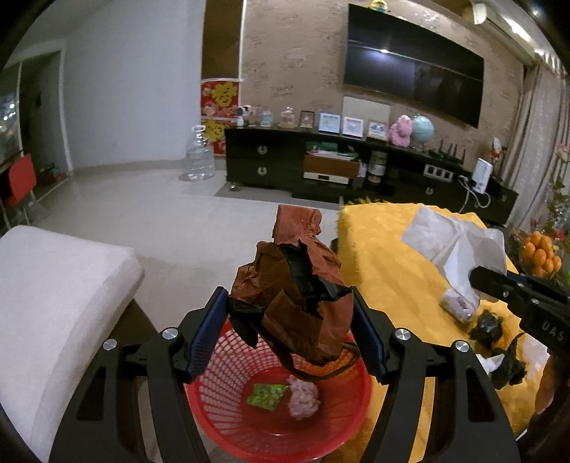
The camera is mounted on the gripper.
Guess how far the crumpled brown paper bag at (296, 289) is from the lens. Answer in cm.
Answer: 8.9cm
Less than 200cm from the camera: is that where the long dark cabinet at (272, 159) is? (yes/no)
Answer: Yes
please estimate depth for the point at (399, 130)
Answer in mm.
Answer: 1115mm
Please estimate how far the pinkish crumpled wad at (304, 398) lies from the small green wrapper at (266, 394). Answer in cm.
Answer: 6.8cm
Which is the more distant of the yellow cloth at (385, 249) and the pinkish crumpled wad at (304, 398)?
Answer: The yellow cloth
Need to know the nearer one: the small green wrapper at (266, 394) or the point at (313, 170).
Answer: The small green wrapper at (266, 394)
